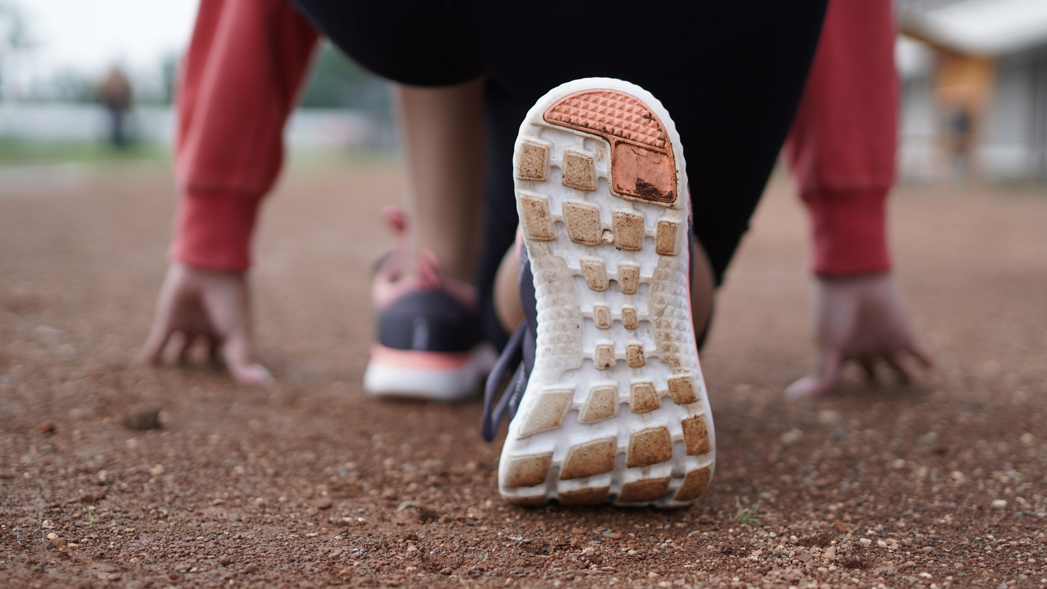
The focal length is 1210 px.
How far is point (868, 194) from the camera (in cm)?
91.5
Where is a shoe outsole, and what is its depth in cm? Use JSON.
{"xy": [608, 307], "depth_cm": 68.6}
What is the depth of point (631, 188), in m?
0.677
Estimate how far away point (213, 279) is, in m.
0.975
